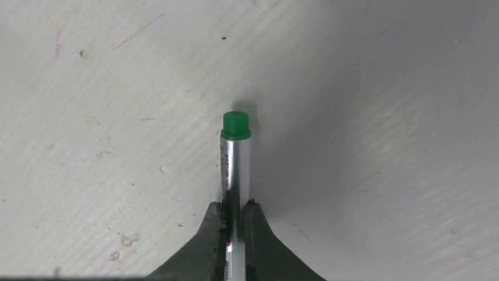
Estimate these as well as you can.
**Question:** How far in front of the tool tip does the pen at <236, 131> sit along the gripper's pointing direction, ignoring sideways offset?
**Answer:** 0.010 meters

